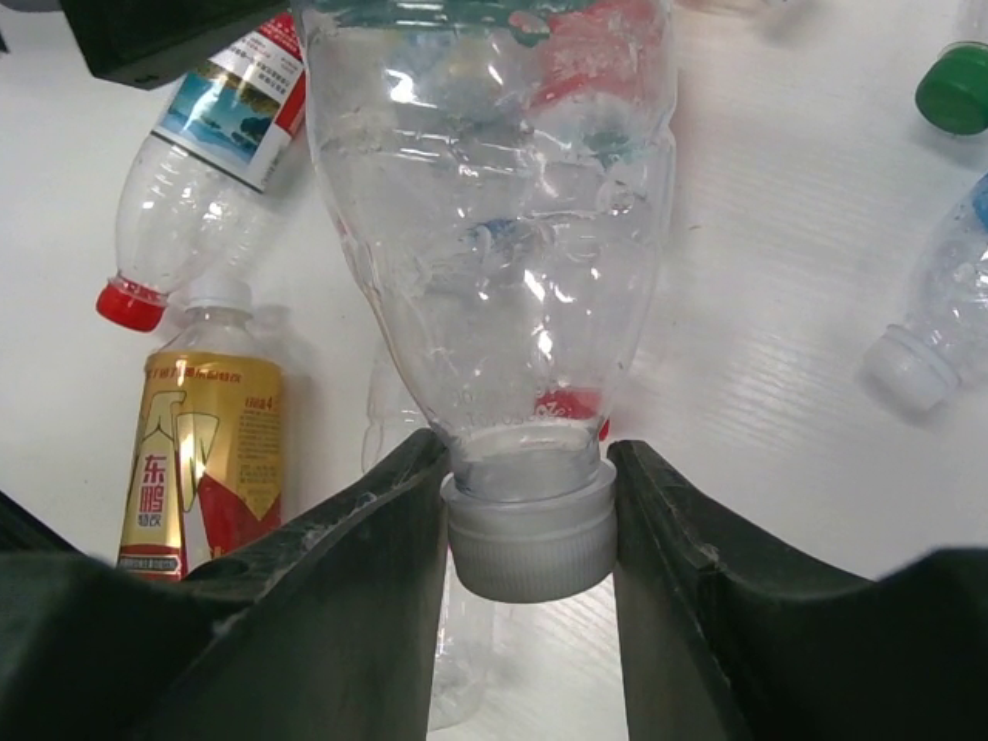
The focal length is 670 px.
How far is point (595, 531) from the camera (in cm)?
11.8
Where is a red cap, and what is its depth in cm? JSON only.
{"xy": [130, 304], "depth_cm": 36.3}
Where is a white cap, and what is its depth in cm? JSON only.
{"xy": [908, 369], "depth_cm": 24.5}
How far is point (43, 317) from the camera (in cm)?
43.9
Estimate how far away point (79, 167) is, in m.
0.451
